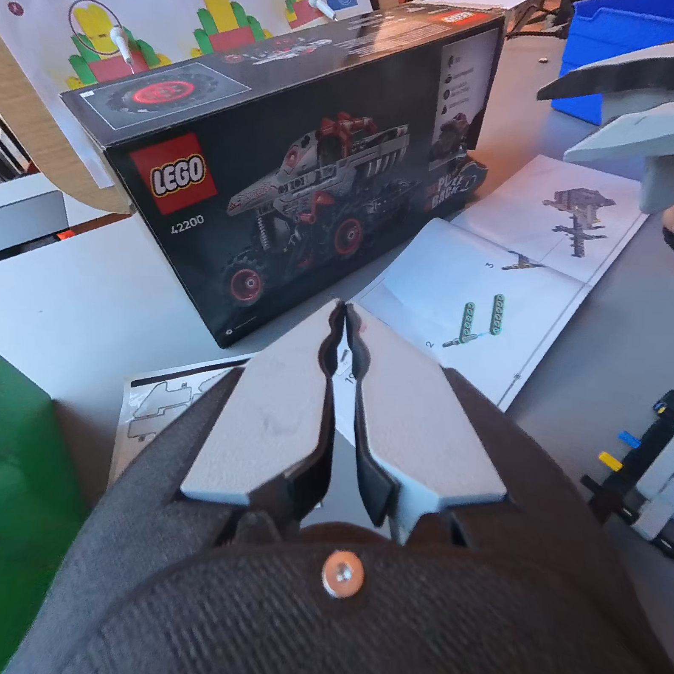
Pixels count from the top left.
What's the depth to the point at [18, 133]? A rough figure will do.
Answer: Approximately 23 cm
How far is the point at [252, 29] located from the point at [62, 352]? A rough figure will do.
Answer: Approximately 29 cm
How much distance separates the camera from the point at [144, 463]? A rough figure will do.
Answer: Approximately 7 cm
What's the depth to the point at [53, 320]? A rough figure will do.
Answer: Approximately 28 cm
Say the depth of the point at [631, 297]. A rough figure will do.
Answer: Approximately 25 cm
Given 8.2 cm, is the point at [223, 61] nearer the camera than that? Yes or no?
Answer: No
